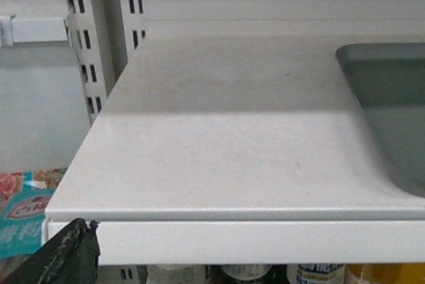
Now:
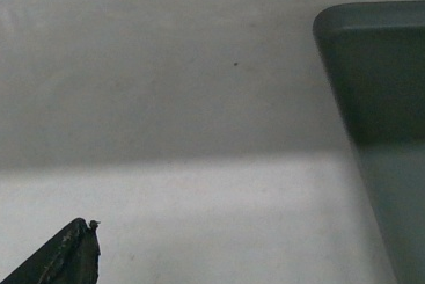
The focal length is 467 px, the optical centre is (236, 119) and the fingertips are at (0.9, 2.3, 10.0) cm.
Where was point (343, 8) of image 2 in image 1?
[355, 46]
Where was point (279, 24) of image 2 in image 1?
[315, 58]
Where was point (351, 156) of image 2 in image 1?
[357, 111]
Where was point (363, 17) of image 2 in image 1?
[369, 51]
